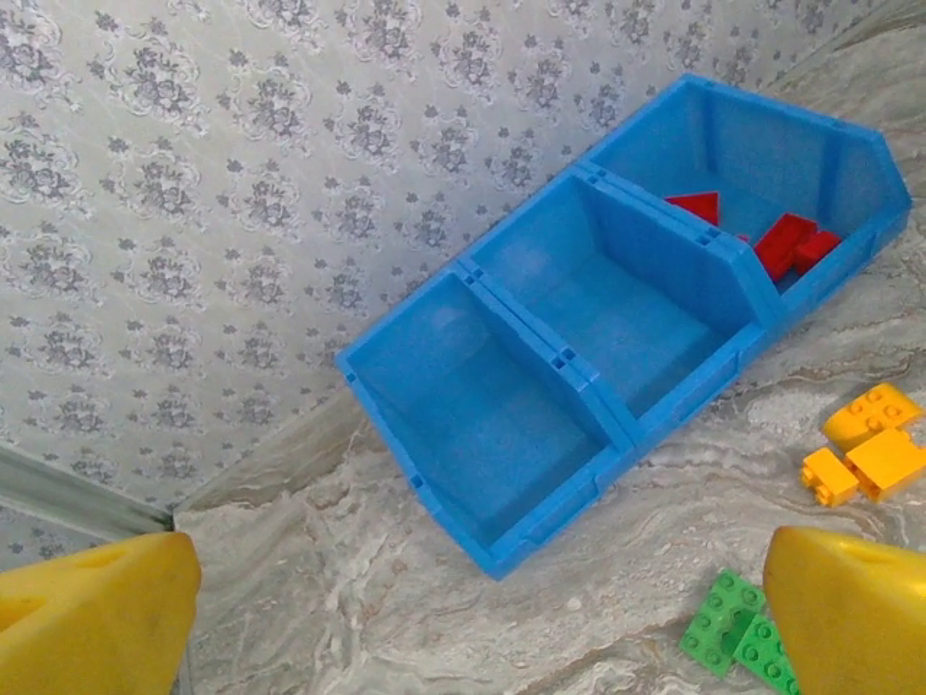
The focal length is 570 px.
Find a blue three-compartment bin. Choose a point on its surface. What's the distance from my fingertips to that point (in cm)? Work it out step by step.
Where the fingertips would meet: at (478, 562), depth ≈ 9.3 cm
Blue three-compartment bin: at (596, 319), depth ≈ 58.6 cm
Forward = object depth − fingertip depth = 58.6 − 9.3 = 49.3 cm
Right of the fingertips ≈ 12.9 cm
Down from the fingertips ≈ -6.5 cm
Distance = √(forward² + right² + down²) = √(49.3² + 12.9² + (-6.5)²) = 51.4 cm
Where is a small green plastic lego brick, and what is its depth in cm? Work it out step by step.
Location: (731, 604)
Opposite edges: (700, 662), (747, 583)
Size in pixels = √((747 − 700)² + (662 − 583)²) = 92 px
Actual size ≈ 6.3 cm
Depth = focal length × actual size / size in pixels = 570 × 6.3 / 92 = 39.0 cm
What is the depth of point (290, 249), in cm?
56.1
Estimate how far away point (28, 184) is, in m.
0.433
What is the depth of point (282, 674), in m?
0.511
